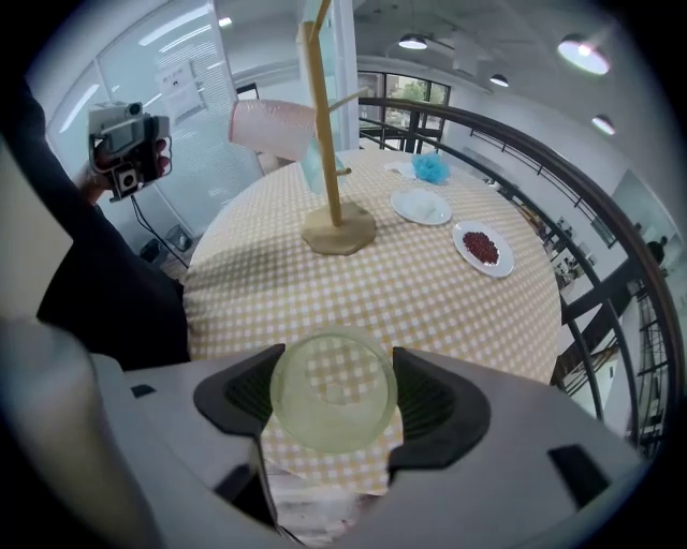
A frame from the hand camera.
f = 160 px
| the mug tree at (325, 161) depth estimate | 22.5 cm |
| range offset the point at (384, 231) behind the pink cup at (274, 125) | 18.5 cm |
| camera depth of the point at (199, 311) | 25.5 cm |
